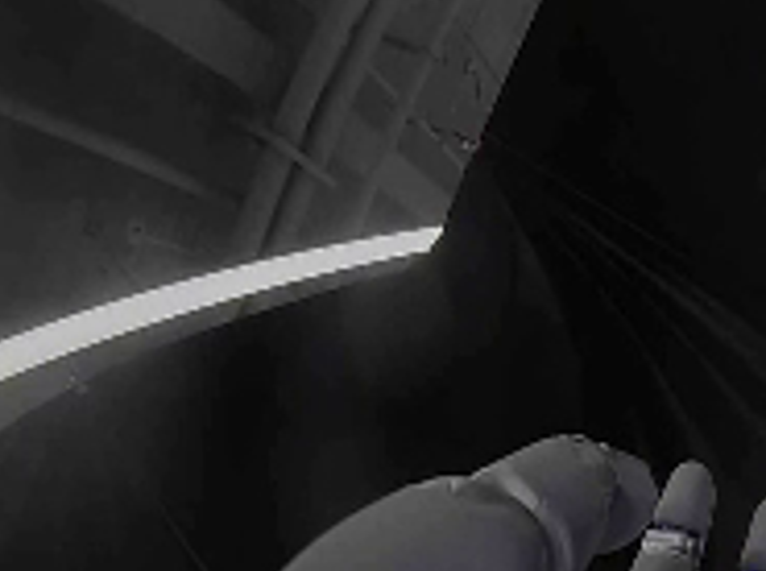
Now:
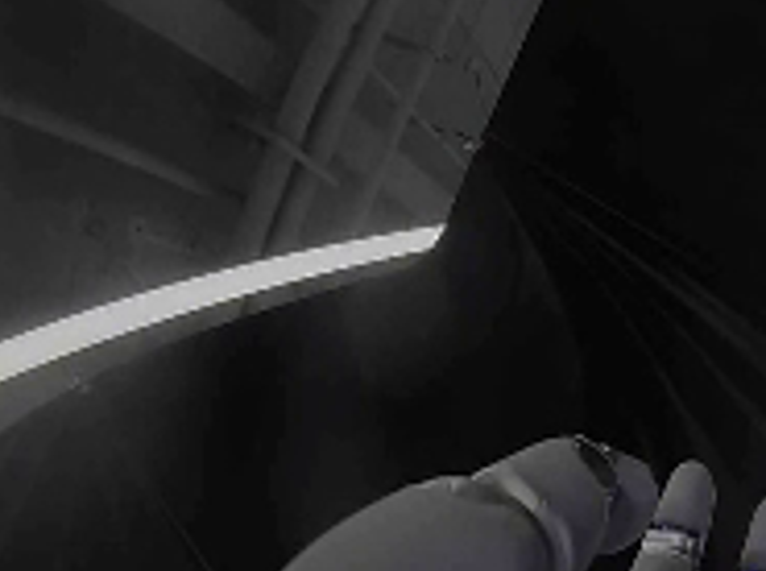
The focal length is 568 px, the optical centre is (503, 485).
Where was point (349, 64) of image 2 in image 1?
[348, 64]
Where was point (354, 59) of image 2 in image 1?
[352, 60]
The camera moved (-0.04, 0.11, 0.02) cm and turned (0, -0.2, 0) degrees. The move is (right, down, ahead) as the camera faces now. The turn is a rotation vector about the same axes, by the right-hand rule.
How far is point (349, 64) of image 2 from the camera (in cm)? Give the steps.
In image 1: (348, 64)
Lens distortion: too large to triangulate
Estimated depth: about 231.3 cm
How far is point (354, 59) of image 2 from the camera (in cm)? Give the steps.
In image 1: (352, 60)
Lens distortion: too large to triangulate
Estimated depth: about 230.9 cm
